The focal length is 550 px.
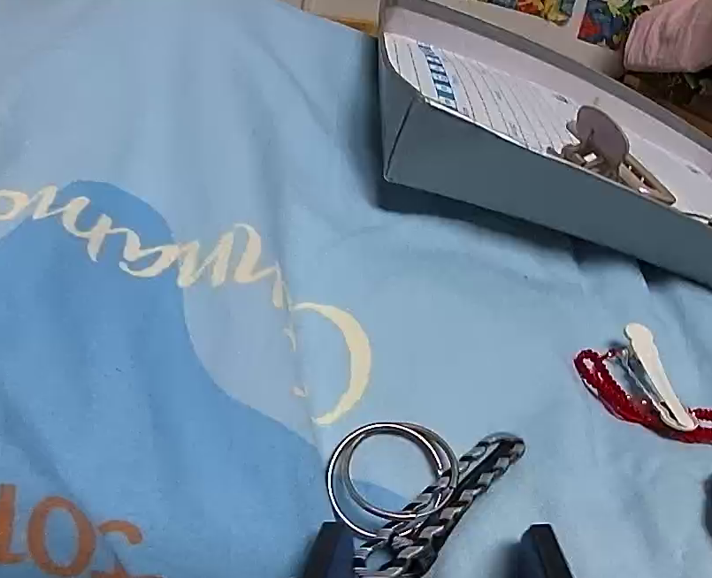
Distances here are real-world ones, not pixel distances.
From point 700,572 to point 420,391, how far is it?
8.7 centimetres

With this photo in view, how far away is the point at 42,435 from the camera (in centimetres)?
8.5

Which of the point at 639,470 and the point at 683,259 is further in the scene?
the point at 683,259

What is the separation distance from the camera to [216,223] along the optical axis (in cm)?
15.8

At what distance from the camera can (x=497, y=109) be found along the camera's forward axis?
301 mm

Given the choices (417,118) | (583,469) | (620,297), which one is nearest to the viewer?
(583,469)

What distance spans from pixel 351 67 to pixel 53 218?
18.8 centimetres

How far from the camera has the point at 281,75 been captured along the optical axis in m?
0.232

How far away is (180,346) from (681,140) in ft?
1.556

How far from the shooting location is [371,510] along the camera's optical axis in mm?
108

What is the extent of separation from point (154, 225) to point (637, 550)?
0.152m

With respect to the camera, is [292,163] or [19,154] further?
[292,163]

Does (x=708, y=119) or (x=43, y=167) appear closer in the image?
(x=43, y=167)

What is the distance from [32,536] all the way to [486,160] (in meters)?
0.179

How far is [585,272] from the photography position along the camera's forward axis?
8.61 inches

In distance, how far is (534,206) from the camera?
0.204 meters

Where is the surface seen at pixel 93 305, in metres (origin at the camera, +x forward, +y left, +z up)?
(0.117, 0.061, -0.001)

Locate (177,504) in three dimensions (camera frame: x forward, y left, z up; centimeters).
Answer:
(8.9, 3.3, -3.7)

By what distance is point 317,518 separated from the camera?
0.100 meters

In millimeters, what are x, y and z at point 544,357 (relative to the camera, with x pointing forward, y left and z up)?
(165, -59, -21)

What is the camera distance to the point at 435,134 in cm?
19.0

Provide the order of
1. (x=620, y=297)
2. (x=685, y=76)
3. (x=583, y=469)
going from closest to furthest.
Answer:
(x=583, y=469) < (x=620, y=297) < (x=685, y=76)

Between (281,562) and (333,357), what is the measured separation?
0.062 metres
